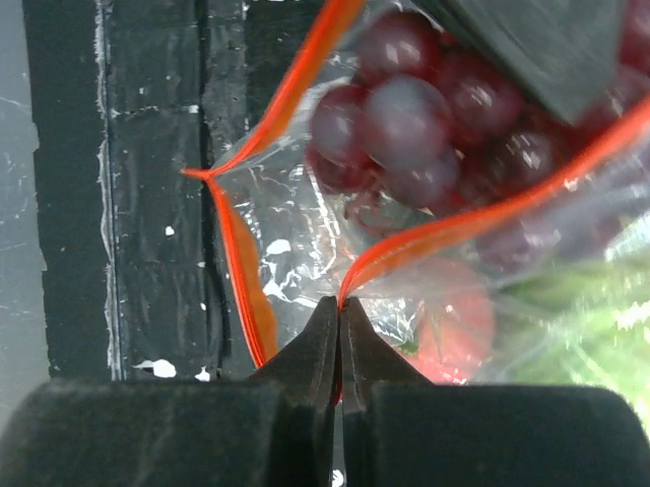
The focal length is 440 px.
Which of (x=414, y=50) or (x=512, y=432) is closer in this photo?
(x=512, y=432)

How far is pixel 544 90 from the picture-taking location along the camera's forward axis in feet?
0.29

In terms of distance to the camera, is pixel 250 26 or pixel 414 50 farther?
pixel 250 26

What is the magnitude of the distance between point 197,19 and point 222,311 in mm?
181

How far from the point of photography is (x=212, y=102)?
0.899ft

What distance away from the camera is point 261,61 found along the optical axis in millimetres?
262

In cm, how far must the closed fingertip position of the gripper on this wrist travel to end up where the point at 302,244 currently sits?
11.5

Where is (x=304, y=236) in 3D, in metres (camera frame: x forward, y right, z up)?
(0.260, -0.012, 0.004)

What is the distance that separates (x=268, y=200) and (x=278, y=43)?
0.09m

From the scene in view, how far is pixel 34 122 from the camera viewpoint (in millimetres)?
299

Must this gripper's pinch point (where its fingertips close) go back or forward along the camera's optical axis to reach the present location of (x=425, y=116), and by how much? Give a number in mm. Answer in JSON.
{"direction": "back", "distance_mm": 33}

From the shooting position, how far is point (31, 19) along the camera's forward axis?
0.29 m

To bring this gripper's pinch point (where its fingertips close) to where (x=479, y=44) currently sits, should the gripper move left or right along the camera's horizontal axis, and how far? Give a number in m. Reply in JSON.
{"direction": "right", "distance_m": 0.027}

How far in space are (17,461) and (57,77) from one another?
0.33 meters

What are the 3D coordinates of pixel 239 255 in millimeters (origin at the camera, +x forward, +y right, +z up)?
(270, -52, -7)

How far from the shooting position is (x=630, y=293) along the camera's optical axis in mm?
209

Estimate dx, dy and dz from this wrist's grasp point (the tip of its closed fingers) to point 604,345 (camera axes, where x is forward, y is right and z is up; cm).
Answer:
(6.8, 13.8, -3.2)

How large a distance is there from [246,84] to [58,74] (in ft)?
0.42

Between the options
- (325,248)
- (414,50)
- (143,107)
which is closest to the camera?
(414,50)

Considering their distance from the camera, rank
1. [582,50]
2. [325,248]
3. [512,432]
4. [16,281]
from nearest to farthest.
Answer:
[512,432] < [582,50] < [325,248] < [16,281]

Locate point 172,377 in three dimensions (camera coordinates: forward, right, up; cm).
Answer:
(29.1, -10.0, -8.8)

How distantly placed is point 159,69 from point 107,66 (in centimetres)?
3.6

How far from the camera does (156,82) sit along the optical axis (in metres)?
0.28

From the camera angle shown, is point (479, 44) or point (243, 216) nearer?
point (479, 44)

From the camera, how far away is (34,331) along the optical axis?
0.31 metres

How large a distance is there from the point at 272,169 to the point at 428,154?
0.15 metres

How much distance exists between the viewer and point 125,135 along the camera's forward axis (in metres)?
0.29
